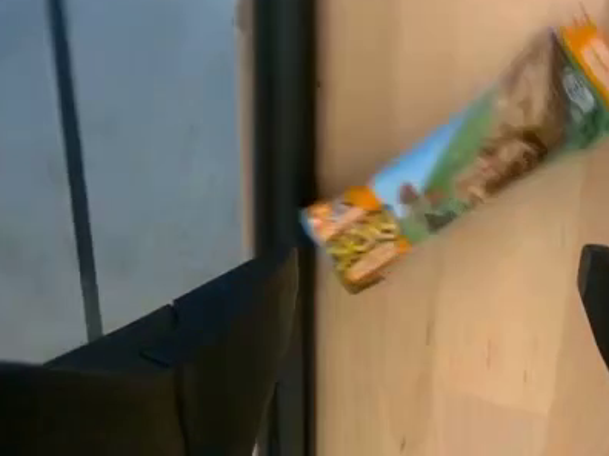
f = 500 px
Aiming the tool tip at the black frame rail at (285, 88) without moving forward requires 4.6 cm to the left and 2.6 cm up.
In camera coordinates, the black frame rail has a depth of 18.6 cm.
